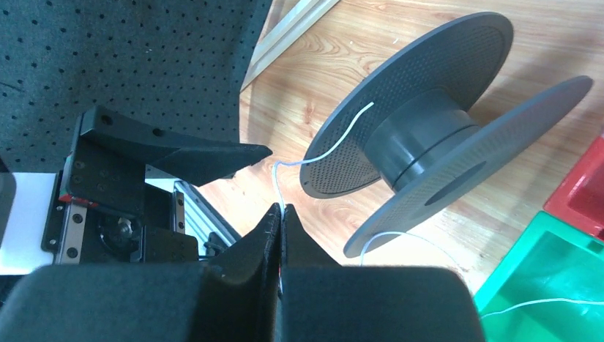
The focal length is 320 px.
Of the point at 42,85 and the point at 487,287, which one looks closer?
the point at 487,287

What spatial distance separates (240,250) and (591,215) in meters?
0.238

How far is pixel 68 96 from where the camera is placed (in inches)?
13.05

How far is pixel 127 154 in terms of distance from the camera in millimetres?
211

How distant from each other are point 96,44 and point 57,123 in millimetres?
101

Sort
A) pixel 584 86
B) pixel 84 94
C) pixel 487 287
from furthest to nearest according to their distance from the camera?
pixel 84 94 → pixel 487 287 → pixel 584 86

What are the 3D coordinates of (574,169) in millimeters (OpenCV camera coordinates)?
(180, -1, 210)

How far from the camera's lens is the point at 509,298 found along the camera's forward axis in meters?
0.307

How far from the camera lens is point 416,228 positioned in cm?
36.9

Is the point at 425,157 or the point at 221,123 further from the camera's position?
the point at 221,123

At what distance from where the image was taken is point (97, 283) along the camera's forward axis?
1.25 inches

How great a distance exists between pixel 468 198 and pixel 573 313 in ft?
0.410

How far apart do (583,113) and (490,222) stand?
121 millimetres

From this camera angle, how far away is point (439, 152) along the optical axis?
0.696ft

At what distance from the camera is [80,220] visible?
17.8 cm

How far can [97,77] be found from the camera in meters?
0.344

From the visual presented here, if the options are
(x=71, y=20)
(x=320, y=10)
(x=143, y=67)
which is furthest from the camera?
(x=320, y=10)

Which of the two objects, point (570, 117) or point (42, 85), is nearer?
point (570, 117)

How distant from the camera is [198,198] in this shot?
749 mm

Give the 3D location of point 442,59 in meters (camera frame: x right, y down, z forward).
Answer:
(0.091, -0.073, 0.205)

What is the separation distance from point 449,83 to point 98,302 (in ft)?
0.845

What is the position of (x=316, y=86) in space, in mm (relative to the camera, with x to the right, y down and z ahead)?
(21, -124, 463)

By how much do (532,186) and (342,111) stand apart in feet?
0.700
